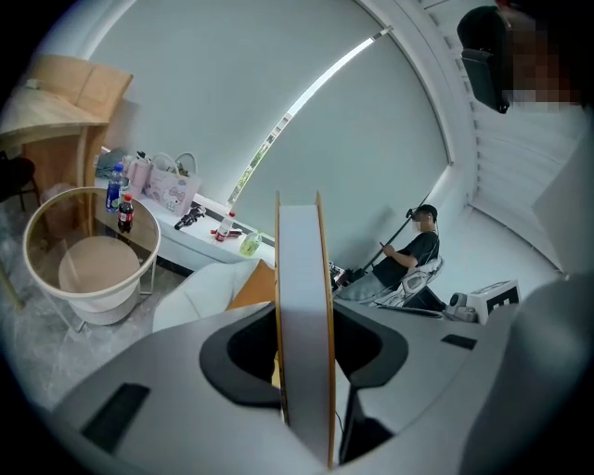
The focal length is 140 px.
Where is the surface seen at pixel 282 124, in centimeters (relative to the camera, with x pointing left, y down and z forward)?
(9.7, -69.5, 73.3)

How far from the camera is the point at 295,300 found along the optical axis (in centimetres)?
7.8

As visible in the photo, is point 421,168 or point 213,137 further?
point 421,168

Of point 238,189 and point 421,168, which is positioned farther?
point 421,168

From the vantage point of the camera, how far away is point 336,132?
81.2 centimetres

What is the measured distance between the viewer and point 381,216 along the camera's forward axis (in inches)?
49.71

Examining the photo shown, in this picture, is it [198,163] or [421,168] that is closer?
[198,163]

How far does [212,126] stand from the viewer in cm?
63.8

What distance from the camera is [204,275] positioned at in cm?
51.1

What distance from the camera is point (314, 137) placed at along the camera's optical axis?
0.808m

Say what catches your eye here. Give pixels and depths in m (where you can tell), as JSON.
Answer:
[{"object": "round glass side table", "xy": [37, 209]}, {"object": "book", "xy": [304, 277], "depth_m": 0.081}]

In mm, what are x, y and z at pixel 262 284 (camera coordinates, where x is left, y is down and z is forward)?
(153, 206, 569)

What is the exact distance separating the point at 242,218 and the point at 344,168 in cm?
84.2

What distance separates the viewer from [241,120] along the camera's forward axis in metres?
0.670

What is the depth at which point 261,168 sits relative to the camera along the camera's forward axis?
2.749 feet

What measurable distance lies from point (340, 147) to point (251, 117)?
0.621 meters

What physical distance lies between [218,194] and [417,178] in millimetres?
1858

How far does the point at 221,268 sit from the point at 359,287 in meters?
1.038
